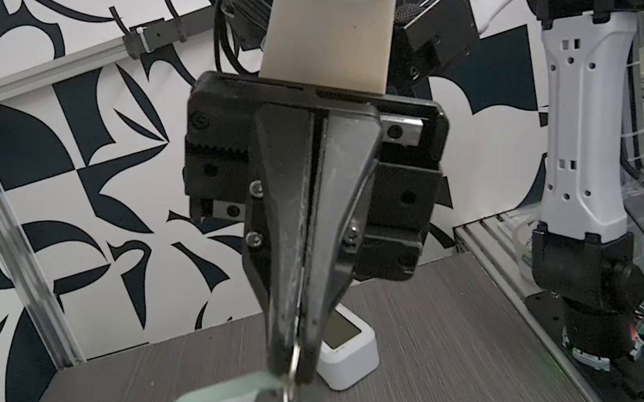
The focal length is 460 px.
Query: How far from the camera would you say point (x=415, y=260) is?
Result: Approximately 19.4 centimetres.
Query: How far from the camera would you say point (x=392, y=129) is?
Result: Approximately 18.2 centimetres.
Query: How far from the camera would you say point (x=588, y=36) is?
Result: Approximately 42.0 centimetres.
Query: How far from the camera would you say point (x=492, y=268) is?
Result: Approximately 72.2 centimetres.
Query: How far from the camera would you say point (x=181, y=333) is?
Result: Approximately 85.6 centimetres.
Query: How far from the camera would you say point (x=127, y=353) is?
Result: Approximately 77.7 centimetres.
